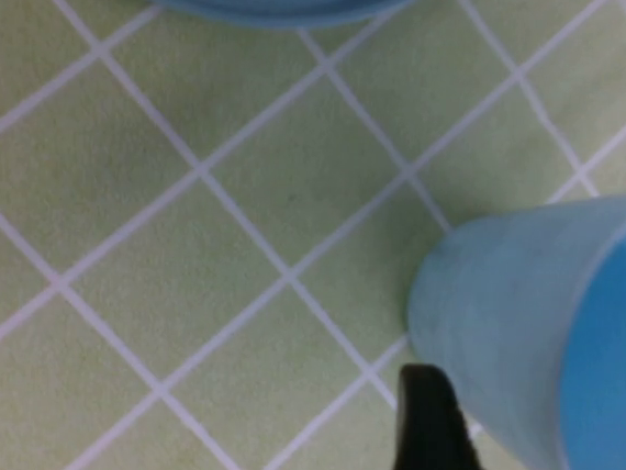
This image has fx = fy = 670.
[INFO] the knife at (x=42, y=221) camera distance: knife not found
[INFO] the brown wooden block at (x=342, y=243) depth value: not in this picture
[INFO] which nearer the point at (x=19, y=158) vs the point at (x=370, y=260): the point at (x=19, y=158)
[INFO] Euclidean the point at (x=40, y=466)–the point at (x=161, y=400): 41 millimetres
